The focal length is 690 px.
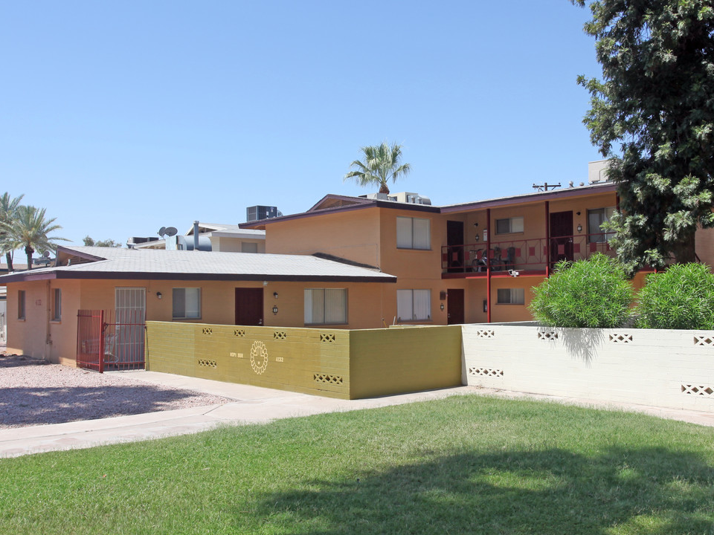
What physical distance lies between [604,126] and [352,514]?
1521 cm

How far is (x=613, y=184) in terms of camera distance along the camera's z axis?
20413mm

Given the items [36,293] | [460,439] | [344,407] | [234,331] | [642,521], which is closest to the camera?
[642,521]

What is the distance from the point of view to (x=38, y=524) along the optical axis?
5.84 meters

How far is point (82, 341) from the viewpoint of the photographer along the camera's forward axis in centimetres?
1945

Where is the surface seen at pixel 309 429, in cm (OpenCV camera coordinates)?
(-67, 232, 991)

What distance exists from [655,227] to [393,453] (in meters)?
11.9

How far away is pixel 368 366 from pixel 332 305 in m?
11.9

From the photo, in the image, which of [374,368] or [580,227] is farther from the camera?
[580,227]

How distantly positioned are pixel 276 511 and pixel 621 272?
10.2m

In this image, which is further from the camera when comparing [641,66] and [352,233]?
[352,233]

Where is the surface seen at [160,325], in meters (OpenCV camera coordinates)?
(-5.33, 1.56, 18.80)

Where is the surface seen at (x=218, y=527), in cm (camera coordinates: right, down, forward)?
(-115, 216, 575)

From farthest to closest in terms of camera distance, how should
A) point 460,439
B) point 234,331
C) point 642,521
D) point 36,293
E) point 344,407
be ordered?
1. point 36,293
2. point 234,331
3. point 344,407
4. point 460,439
5. point 642,521

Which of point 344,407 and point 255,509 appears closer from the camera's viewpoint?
point 255,509

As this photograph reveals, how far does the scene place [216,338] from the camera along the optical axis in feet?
54.7

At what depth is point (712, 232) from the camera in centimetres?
2439

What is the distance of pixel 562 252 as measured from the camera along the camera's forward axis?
24.0 meters

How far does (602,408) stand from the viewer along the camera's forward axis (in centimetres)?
1164

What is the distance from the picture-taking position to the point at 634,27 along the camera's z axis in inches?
679

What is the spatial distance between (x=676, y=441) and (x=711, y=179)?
9.92 metres

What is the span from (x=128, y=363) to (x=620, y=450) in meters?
14.4

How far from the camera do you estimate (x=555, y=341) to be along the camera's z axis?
1363cm
